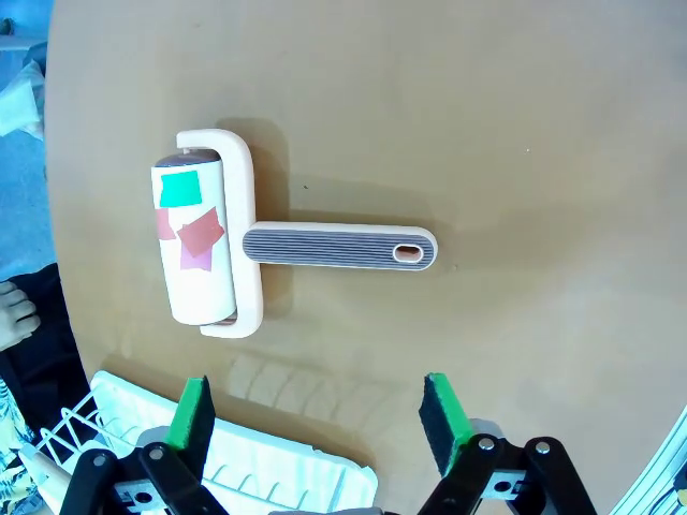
distance from camera to the surface at (339,323): 0.265m
depth separation the surface at (505,97) to the surface at (596,475): 0.079m
depth to the surface at (349,115): 0.205m
range to the surface at (550,188): 0.187m
